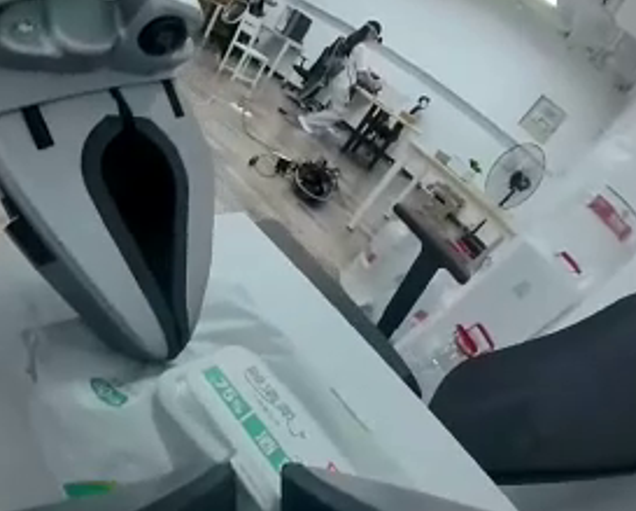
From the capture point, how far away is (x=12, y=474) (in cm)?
8.4

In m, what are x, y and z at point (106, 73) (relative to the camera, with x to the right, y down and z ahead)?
(-0.069, -0.065, 0.103)

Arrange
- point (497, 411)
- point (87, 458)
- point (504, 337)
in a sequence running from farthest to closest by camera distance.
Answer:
point (504, 337), point (497, 411), point (87, 458)

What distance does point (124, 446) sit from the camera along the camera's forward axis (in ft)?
0.321

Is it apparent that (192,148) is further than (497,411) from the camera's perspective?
No

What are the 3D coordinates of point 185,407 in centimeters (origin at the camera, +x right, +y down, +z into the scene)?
(-4.7, 5.4, 11.3)

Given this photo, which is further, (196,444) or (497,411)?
(497,411)

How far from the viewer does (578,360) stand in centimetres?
56.7

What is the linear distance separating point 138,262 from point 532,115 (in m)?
5.512

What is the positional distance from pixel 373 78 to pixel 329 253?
352.8cm

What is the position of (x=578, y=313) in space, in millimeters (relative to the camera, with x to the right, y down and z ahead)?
(912, 174, 1099)

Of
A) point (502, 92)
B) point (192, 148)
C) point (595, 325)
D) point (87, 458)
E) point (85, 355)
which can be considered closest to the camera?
point (87, 458)

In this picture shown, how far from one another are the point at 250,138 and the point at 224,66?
2495 mm

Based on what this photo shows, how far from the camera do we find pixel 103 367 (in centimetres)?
11.4

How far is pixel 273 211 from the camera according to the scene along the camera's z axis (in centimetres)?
233.6

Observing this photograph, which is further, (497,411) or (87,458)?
(497,411)

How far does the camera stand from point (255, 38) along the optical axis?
470.7cm

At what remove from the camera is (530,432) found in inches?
17.36

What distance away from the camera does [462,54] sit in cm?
458.8

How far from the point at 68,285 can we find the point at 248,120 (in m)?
3.736

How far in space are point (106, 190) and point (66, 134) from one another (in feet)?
0.074

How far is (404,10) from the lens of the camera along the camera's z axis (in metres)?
4.763

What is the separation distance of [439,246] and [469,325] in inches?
23.94
